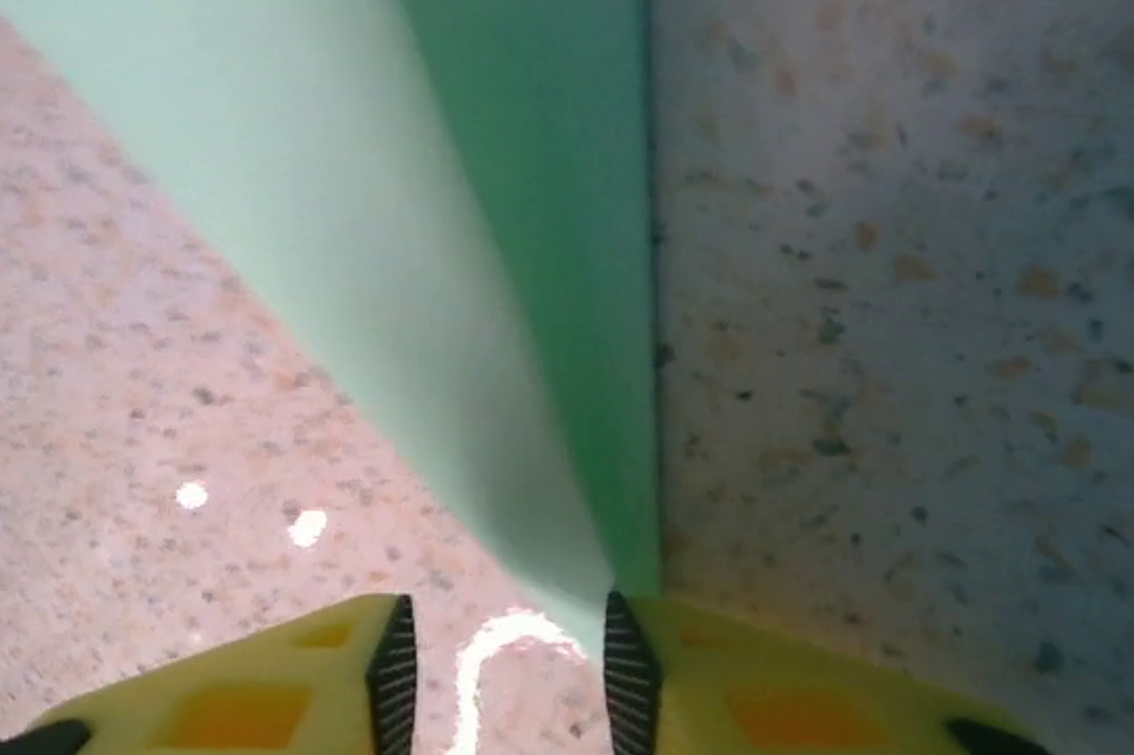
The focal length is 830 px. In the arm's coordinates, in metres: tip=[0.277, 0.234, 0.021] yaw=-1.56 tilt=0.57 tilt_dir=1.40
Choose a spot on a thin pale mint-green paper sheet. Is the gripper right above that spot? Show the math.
Thin pale mint-green paper sheet: at (358, 32)
Going straight down, the gripper lands at: (564, 577)
Error right in the image ≈ -0.025 m
Error up in the image ≈ 0.064 m
Image right, in the arm's axes = (cos(yaw), sin(yaw)) = (cos(-1.56), sin(-1.56)) = (0.011, -1.000)
Image up, in the arm's axes = (-sin(yaw), cos(yaw)) = (1.000, 0.011)
Move = error right · image right + error up · image up = -0.025 · (0.011, -1.000) + 0.064 · (1.000, 0.011) = (0.064, 0.026) m
Goal = tip + move = (0.277, 0.234) + (0.064, 0.026) = (0.341, 0.260) m
Distance to move = √(0.064² + 0.026²) = 0.069 m
Lined up (within 0.02 m)? 0.069 ≥ 0.02, so no
